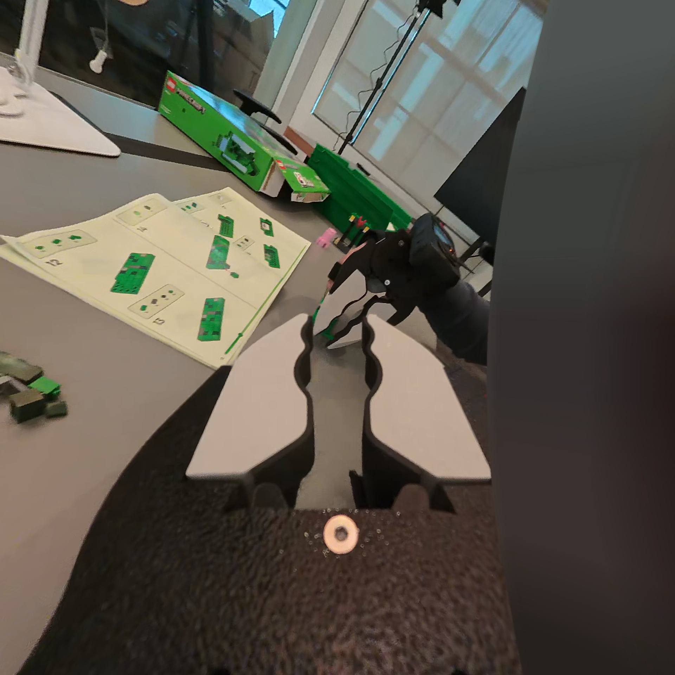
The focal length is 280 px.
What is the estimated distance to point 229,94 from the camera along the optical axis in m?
3.448

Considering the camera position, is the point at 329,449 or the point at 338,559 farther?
the point at 329,449

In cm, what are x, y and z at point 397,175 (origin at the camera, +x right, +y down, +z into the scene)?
(84.5, -227.7, 399.2)

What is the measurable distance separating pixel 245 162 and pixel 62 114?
0.911 ft

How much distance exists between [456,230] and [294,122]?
2735 mm

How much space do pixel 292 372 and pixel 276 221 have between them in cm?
52.2

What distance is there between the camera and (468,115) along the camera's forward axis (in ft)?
11.535

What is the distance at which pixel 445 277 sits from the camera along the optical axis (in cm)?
22.5

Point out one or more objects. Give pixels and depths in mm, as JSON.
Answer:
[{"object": "green set box", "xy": [226, 139], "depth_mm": 566}]

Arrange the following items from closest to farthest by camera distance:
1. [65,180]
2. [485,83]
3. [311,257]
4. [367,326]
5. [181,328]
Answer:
[367,326], [181,328], [65,180], [311,257], [485,83]

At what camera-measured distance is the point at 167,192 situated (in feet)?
1.266

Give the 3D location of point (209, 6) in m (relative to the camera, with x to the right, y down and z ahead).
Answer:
(-0.422, -1.090, 0.933)

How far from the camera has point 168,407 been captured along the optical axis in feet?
0.632

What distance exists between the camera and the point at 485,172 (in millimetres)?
2503

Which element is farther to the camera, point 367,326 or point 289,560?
point 367,326

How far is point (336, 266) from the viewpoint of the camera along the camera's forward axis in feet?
1.119

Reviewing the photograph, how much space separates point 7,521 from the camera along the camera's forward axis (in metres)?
0.122

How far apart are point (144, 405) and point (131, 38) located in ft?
12.758
